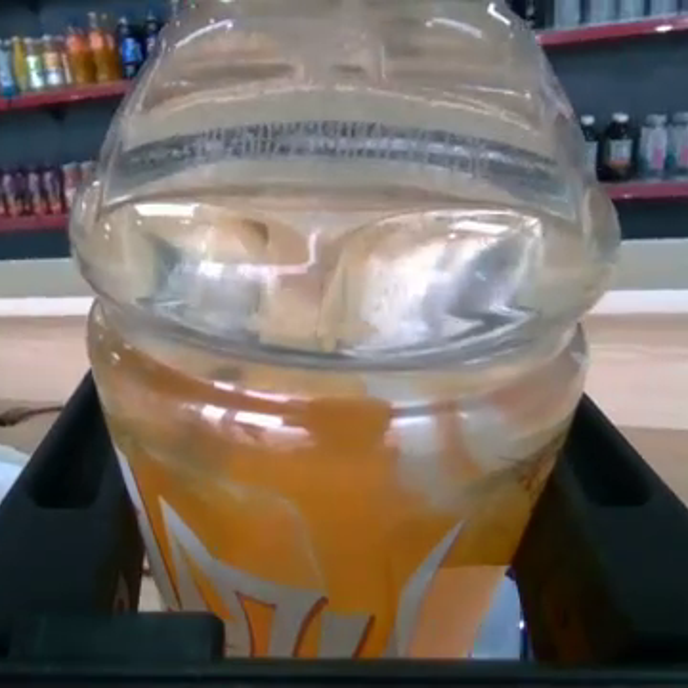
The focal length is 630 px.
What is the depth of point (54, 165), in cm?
222.6
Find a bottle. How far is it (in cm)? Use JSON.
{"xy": [616, 136], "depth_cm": 169.8}
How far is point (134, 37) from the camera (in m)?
2.030
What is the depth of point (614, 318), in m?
0.530
